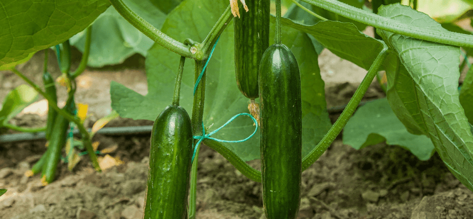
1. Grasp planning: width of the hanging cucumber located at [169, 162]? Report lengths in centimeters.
3.1 centimeters
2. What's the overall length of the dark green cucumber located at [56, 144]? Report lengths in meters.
0.116 meters
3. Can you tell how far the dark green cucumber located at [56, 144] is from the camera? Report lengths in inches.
28.3 inches
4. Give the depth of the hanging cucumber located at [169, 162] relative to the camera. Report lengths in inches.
17.0 inches
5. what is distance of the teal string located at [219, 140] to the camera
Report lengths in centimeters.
47.9 centimeters
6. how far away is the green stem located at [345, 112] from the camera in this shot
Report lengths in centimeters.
49.2 centimeters
